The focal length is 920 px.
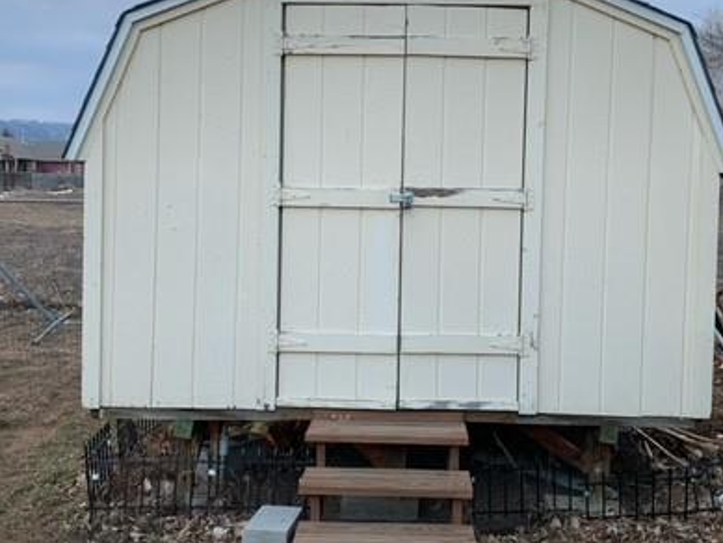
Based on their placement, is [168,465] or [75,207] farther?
[75,207]

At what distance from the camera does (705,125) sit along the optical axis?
4584 mm

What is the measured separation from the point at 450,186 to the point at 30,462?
124 inches

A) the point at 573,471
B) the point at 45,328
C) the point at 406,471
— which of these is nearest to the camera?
the point at 406,471

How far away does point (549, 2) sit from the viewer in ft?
15.2

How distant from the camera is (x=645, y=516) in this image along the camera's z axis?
15.4ft

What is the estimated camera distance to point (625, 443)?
18.7 ft

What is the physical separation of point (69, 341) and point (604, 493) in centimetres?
664

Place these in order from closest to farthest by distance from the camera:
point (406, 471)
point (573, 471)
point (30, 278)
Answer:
point (406, 471)
point (573, 471)
point (30, 278)

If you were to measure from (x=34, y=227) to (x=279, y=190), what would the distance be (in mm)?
22454

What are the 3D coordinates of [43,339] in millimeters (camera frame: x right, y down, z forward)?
(-3325, 707, 9934)

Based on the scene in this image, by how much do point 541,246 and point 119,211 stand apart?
2.19 meters

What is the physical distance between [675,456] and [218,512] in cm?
279

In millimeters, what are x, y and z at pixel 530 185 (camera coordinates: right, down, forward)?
(867, -443, 4678)

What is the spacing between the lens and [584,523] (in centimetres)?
466

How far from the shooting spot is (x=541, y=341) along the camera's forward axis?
4.76 m

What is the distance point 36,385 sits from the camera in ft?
26.2

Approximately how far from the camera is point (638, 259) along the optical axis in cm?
466

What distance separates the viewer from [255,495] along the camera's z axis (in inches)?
204

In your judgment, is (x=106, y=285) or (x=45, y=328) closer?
(x=106, y=285)

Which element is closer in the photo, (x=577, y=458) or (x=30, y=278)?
(x=577, y=458)

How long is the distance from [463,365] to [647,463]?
1.54m

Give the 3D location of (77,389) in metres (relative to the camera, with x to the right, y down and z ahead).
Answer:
(-2.36, 0.98, 7.87)
